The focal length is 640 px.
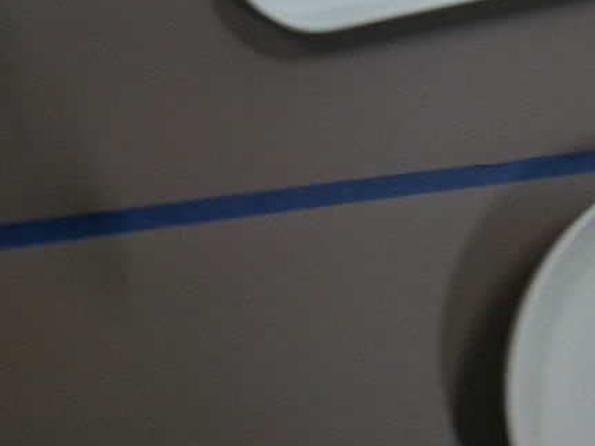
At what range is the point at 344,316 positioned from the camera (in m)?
0.291

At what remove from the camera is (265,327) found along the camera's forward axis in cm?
28.2

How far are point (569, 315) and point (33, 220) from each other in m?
0.247

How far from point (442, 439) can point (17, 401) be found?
0.191 meters

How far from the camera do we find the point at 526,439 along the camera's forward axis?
30.5cm

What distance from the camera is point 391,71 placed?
292mm

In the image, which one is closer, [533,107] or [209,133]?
[209,133]

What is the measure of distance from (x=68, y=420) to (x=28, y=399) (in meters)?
0.019

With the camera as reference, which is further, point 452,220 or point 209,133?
point 452,220

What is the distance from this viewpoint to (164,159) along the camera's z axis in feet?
0.878

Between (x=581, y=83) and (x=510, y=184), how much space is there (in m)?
0.060

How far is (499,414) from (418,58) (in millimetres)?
171

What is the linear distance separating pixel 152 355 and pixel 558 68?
0.748 feet

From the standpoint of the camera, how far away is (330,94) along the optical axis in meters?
0.286

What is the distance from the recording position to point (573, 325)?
31.4 cm

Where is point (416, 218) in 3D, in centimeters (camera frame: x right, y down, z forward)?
(5.4, -0.2, 29.8)

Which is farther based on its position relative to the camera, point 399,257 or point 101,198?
point 399,257

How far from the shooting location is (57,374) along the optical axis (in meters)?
0.260

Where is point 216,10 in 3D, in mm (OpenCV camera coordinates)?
(-35, -90, 271)

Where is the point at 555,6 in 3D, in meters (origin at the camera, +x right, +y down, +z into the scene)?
(0.119, -0.101, 0.311)

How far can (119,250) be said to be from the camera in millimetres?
265
